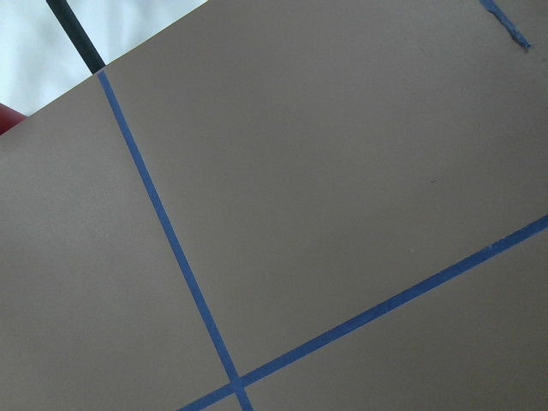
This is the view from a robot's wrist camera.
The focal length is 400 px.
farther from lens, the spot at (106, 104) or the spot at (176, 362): the spot at (106, 104)
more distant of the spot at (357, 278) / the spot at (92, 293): the spot at (92, 293)
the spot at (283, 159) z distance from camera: 42 cm
